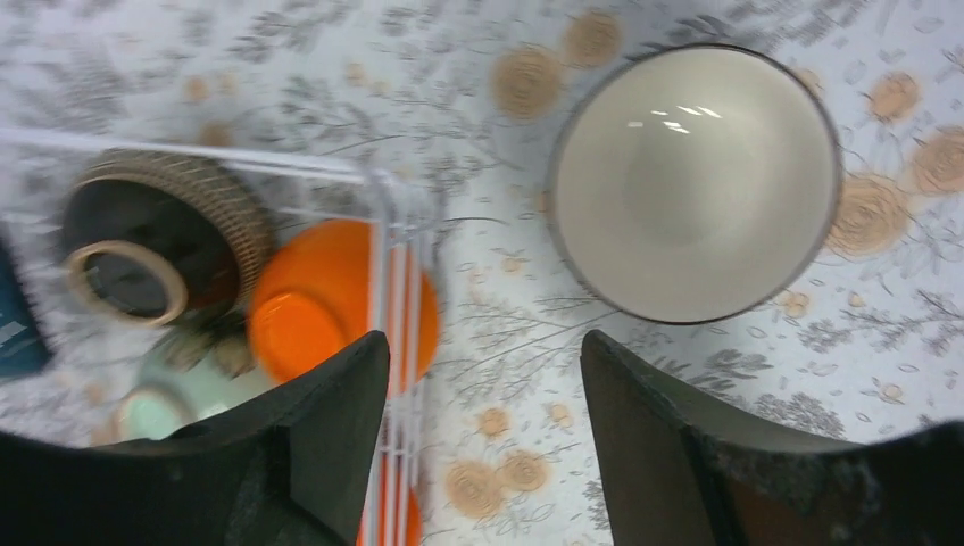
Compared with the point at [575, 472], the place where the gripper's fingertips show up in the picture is higher.
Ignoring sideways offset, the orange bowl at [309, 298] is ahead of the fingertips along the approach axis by 6.9 centimetres.
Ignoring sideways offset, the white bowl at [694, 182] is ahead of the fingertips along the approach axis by 8.0 centimetres.
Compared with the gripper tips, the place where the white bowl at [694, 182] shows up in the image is higher.
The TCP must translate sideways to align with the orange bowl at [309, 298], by 8.8 centimetres to the left.
